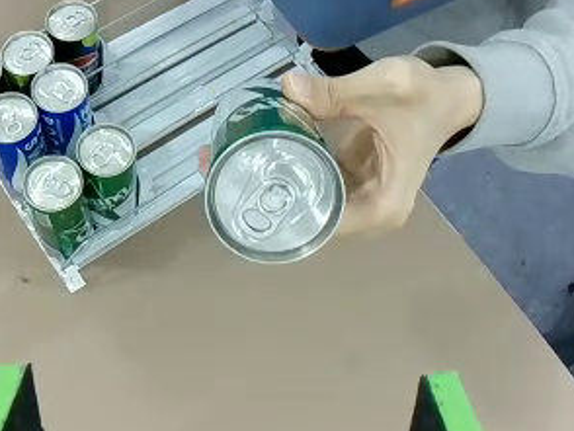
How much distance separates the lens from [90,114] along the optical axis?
24.84 inches

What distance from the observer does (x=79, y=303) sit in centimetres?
66.8

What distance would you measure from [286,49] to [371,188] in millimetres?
461

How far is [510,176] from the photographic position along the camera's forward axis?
189.1cm

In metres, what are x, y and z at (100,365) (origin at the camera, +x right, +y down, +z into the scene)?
(-0.178, 0.147, 0.650)

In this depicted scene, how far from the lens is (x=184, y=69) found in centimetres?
78.1

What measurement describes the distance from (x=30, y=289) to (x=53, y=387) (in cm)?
10.2

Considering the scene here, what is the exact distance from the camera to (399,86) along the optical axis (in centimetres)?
37.0

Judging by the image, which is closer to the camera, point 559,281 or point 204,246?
point 204,246

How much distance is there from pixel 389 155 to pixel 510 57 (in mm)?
104

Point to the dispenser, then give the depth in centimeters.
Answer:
(184, 57), 78.6 centimeters

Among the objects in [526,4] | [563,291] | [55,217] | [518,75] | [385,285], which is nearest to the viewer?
[518,75]

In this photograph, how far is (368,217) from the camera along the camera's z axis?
15.37 inches

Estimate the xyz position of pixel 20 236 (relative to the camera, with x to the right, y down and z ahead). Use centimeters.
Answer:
(-27.1, 2.3, 68.1)

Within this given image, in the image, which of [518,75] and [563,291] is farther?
[563,291]

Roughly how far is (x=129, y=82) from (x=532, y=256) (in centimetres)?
136.8

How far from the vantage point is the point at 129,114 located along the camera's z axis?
29.46 inches

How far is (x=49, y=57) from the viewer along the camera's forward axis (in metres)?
0.624

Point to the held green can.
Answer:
(276, 180)
